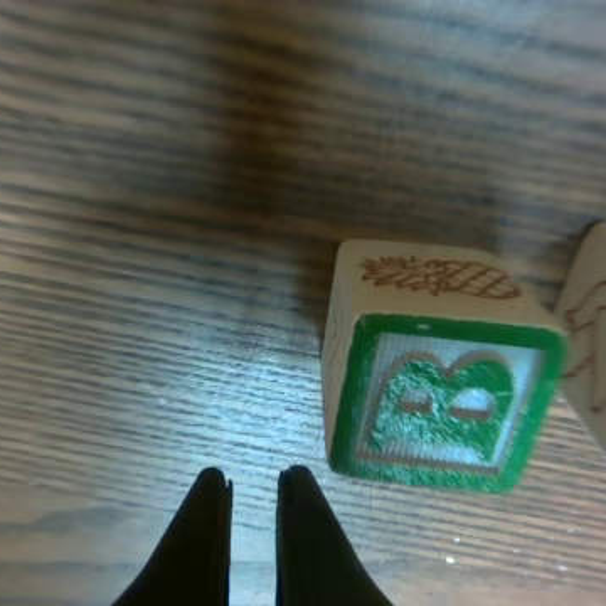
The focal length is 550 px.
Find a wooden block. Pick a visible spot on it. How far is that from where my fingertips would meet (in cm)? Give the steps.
Where the fingertips would meet: at (241, 498), depth ≈ 9.5 cm
Wooden block: at (443, 345), depth ≈ 7.3 cm
Ahead = object depth - fingertip depth = 7.3 - 9.5 = -2.2 cm
Right of the fingertips ≈ 2.7 cm
Down from the fingertips ≈ -2.8 cm
Total distance = √(ahead² + right² + down²) = √((-2.2)² + 2.7² + (-2.8)²) = 4.5 cm
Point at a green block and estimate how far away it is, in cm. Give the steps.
Location: (451, 379)
Edges: (343, 392), (544, 412)
Size in the image = √((544 - 343)² + (412 - 392)²) = 202 px
True size ≈ 2.8 cm
Depth = focal length × true size / size in the image = 550 × 2.8 / 202 = 7.6 cm
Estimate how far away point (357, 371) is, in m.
0.076
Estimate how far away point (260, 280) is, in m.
0.106
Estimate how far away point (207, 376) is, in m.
0.116
